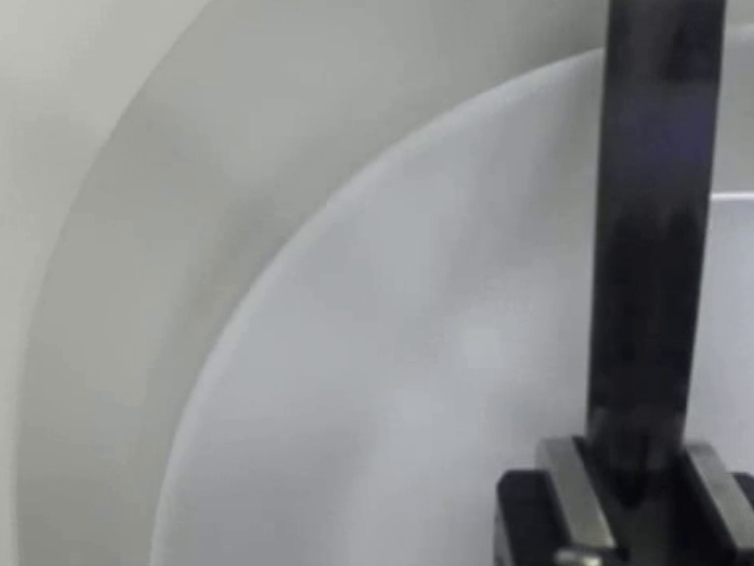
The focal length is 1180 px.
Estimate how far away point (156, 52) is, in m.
0.21
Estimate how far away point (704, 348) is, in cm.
18.9
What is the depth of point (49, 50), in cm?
20.9
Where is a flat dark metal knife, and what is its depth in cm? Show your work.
Position in the image: (661, 124)
Opposite edges: (599, 145), (715, 154)
Size in pixels = √((715 − 599)² + (154 − 145)²) = 116 px
True size ≈ 1.5 cm
Depth = focal length × true size ÷ size in pixels = 1180 × 1.5 ÷ 116 = 15.3 cm
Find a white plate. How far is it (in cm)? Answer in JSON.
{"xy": [108, 364], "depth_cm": 19.9}
